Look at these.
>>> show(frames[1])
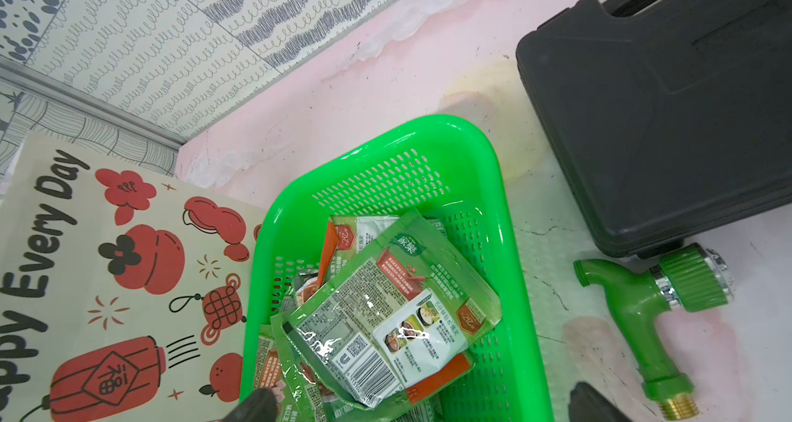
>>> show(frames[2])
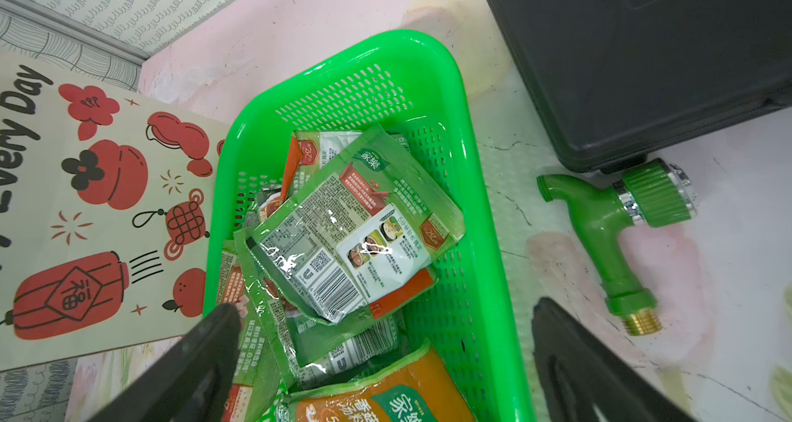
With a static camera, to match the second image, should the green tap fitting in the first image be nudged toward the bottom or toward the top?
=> Toward the top.
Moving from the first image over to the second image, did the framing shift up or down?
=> Down.
